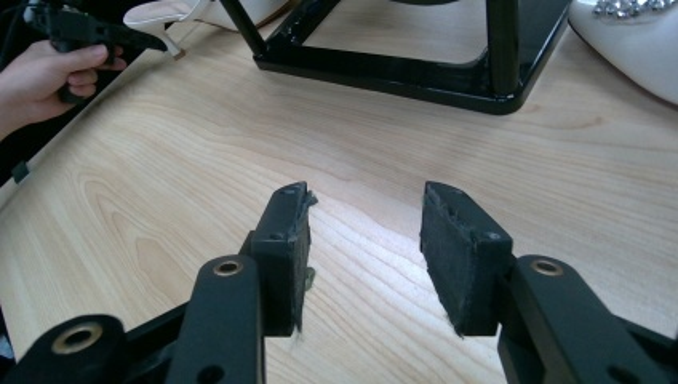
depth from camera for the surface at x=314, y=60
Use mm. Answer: 321
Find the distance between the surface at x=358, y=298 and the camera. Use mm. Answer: 195
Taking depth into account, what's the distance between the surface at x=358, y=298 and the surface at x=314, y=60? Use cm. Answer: 22.3
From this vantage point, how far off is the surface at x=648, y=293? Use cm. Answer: 14.7
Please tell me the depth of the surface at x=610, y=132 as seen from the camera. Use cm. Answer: 19.1
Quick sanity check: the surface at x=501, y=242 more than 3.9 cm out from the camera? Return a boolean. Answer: true
